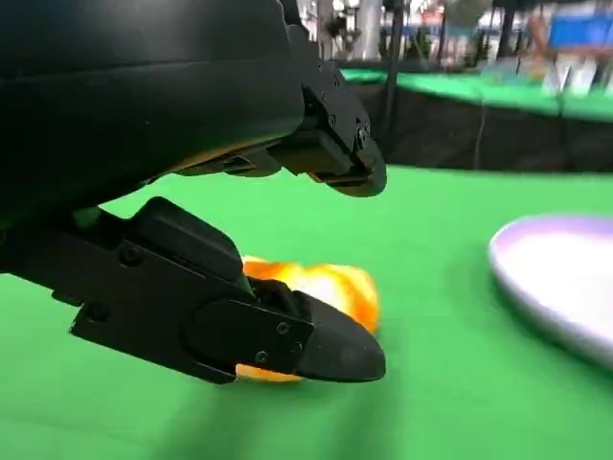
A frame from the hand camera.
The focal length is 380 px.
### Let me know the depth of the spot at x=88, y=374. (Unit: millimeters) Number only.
202

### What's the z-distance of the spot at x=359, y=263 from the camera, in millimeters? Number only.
312

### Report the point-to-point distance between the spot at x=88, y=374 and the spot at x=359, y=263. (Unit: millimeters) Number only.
201

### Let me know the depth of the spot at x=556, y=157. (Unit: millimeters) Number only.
930

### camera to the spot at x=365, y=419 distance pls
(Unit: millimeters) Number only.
180

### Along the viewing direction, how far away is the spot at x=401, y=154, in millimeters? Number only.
981

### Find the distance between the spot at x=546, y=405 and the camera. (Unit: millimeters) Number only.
185

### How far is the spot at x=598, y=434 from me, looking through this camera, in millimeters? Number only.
170

